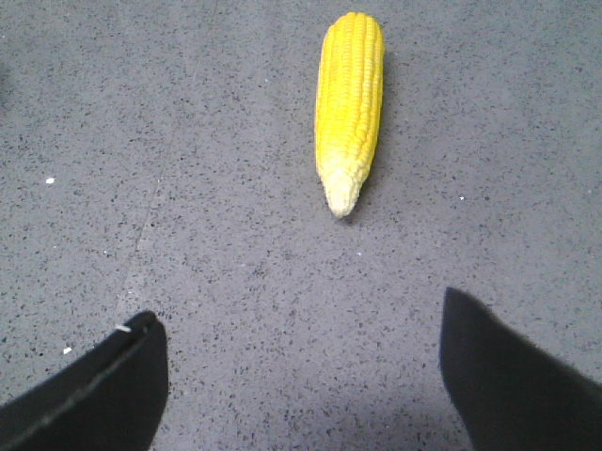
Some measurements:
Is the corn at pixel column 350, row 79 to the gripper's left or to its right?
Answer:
Right, judging by the image.
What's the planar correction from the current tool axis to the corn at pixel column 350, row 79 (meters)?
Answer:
The gripper should go 0.033 m to the right and 0.045 m up.
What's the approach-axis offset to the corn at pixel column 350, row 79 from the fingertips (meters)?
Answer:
0.248 m more.
